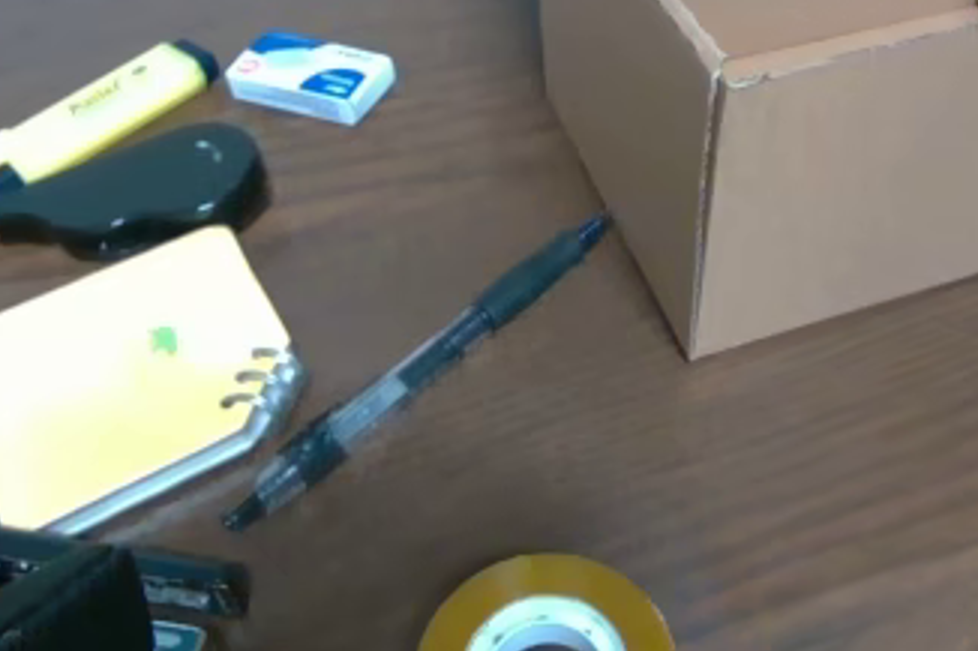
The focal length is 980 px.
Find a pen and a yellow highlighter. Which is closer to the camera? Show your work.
Pen: pixel (316, 451), depth ≈ 25.3 cm
Yellow highlighter: pixel (169, 73), depth ≈ 36.0 cm
Comparison: 25.3 < 36.0
Answer: pen
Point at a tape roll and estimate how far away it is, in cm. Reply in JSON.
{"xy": [550, 601], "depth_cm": 21.4}
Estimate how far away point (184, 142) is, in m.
0.325
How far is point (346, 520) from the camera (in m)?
0.247
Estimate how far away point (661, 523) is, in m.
0.246
